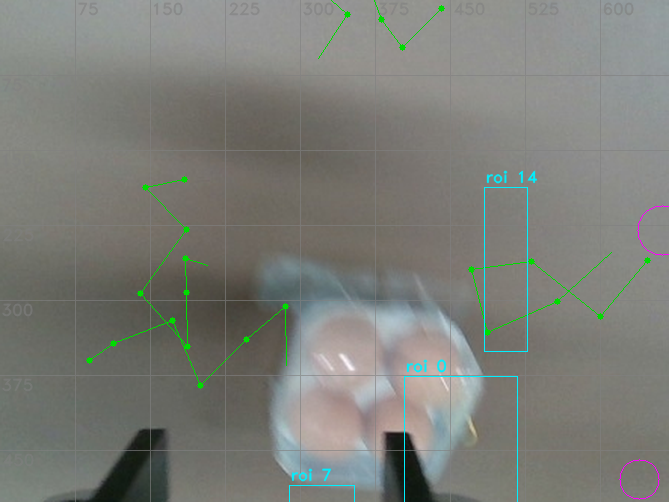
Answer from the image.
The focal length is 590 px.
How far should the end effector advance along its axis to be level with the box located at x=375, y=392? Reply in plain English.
Still 6.6 in.
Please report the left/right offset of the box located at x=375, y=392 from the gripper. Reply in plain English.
1.8 in right or so.
